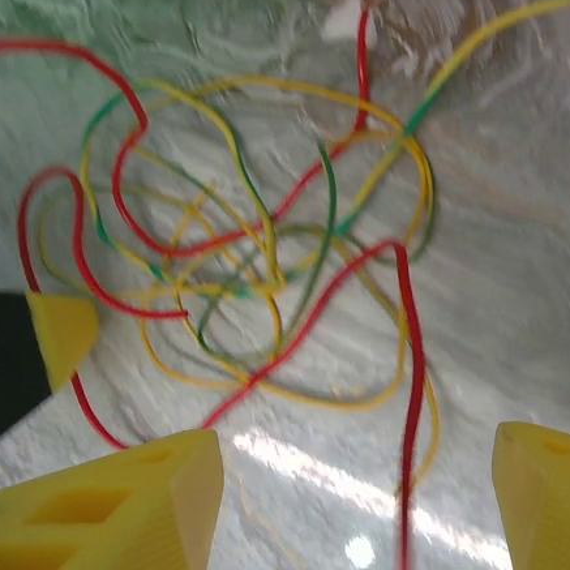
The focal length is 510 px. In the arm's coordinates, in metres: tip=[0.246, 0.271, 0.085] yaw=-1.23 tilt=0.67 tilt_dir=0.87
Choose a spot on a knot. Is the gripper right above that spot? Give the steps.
Knot: at (260, 257)
Going straight down, the gripper lands at: (440, 396)
Error right in the image ≈ -0.063 m
Error up in the image ≈ 0.048 m
Image right, in the arm's axes = (cos(yaw), sin(yaw)) = (cos(-1.23), sin(-1.23)) = (0.334, -0.942)
Image up, in the arm's axes = (-sin(yaw), cos(yaw)) = (0.942, 0.334)
Move = error right × image right + error up × image up = -0.063 × (0.334, -0.942) + 0.048 × (0.942, 0.334) = (0.024, 0.075) m
Goal = tip + move = (0.246, 0.271) + (0.024, 0.075) = (0.270, 0.346) m
Distance to move = √(0.024² + 0.075²) = 0.079 m
Lined up (within 0.02 m)? 0.079 ≥ 0.02, so no
